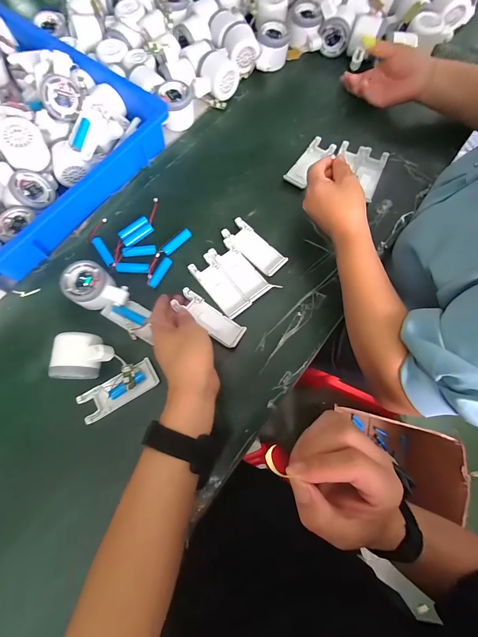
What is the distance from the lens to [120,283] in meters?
0.426

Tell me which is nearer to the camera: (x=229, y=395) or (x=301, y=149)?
(x=229, y=395)

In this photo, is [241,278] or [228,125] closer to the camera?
[241,278]

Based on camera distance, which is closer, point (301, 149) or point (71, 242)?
point (71, 242)

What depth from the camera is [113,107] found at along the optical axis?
477 millimetres

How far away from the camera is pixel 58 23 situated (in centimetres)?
53.1

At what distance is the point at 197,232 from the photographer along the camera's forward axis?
45.0 cm

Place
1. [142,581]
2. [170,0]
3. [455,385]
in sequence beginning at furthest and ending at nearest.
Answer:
[170,0]
[455,385]
[142,581]

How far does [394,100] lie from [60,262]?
0.616 m

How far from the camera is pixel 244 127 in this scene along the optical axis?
515mm

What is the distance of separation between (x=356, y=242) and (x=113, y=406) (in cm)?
36.9

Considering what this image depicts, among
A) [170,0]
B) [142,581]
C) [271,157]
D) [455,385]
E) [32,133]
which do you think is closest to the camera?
[142,581]

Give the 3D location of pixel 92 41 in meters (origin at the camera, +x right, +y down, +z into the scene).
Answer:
(-0.284, -0.532, 0.529)

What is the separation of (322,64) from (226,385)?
2.134 ft

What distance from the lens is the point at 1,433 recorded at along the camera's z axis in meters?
0.372

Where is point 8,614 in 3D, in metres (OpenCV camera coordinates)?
(-0.280, 0.356, 0.345)

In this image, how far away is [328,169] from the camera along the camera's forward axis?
40.0 cm

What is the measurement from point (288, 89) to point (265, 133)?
0.133 metres

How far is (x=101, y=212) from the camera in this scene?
0.446 metres

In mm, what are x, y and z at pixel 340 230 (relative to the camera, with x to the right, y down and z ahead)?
(121, -108, 358)

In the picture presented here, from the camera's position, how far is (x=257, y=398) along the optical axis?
1.330 ft

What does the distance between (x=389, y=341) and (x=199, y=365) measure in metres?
0.211

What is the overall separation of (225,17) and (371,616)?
941 mm
